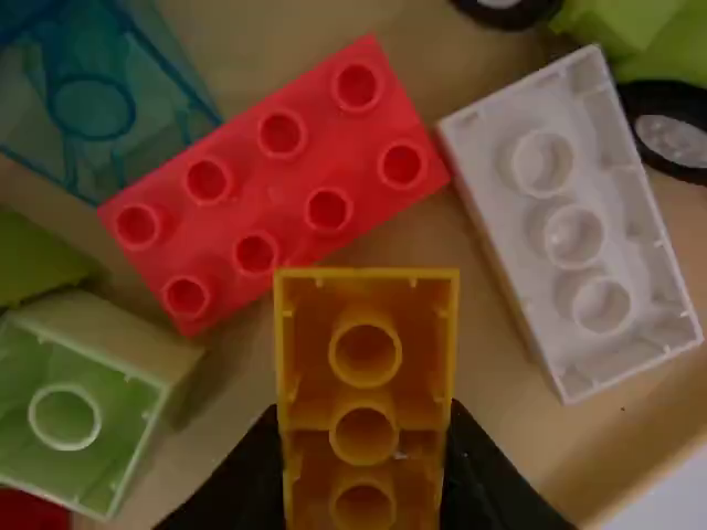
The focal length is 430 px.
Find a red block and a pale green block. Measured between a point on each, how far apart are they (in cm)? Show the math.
Red block: at (273, 184), depth ≈ 8.3 cm
Pale green block: at (83, 398), depth ≈ 7.7 cm
Gap across the image ≈ 5.2 cm
Depth gap = 8.3 - 7.7 = 0.6 cm
Straight-line distance = √(gap across the image² + depth gap²) = √(5.2² + 0.6²) = 5.2 cm
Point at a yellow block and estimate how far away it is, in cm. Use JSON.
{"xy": [367, 382], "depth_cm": 7.9}
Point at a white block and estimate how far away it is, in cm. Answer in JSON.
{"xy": [572, 226], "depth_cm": 8.4}
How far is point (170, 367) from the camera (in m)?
0.08
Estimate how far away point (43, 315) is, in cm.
7.5
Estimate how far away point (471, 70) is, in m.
0.09
